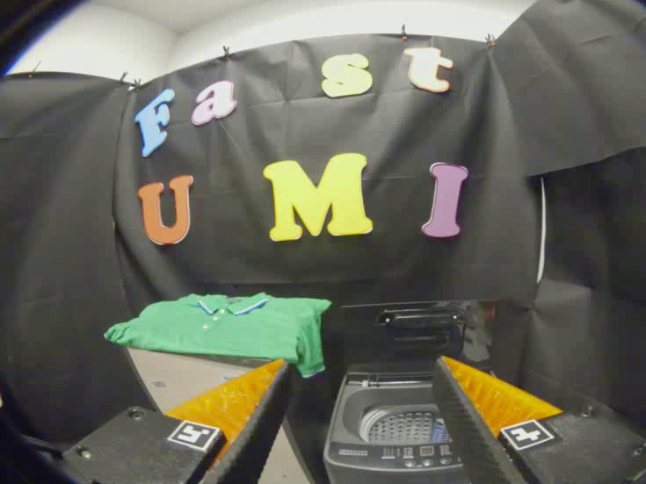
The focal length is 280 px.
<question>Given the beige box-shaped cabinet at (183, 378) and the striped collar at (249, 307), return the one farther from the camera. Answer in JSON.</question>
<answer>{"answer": "striped collar"}</answer>
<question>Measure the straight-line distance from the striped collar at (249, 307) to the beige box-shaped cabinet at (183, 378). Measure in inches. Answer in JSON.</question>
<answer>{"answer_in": 9.6}</answer>
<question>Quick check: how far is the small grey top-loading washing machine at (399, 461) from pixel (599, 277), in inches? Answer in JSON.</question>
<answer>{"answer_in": 27.3}</answer>
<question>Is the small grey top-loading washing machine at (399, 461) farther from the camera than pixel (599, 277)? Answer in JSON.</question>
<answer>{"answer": false}</answer>
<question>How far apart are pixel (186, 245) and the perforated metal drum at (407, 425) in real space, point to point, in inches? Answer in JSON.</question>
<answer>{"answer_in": 41.6}</answer>
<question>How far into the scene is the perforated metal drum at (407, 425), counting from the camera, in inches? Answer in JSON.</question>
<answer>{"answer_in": 19.0}</answer>
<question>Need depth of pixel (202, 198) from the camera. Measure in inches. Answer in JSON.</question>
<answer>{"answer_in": 40.8}</answer>
